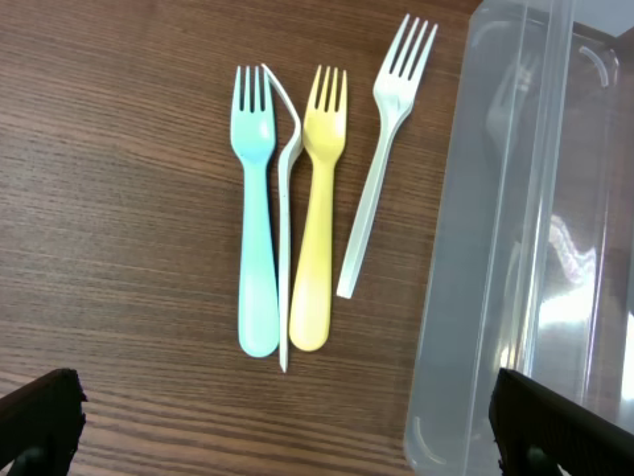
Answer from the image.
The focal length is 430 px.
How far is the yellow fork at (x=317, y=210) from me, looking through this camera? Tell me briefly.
It's roughly 9.5 inches from the lens.
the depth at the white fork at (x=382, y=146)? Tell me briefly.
The depth is 10.1 inches.
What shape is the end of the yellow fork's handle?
Wide and rounded
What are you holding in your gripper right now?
Nothing
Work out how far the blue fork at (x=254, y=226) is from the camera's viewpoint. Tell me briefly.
Somewhere near 9.1 inches.
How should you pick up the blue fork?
Grip it across the middle of its handle, taking care not to knock the utensil right beside it.
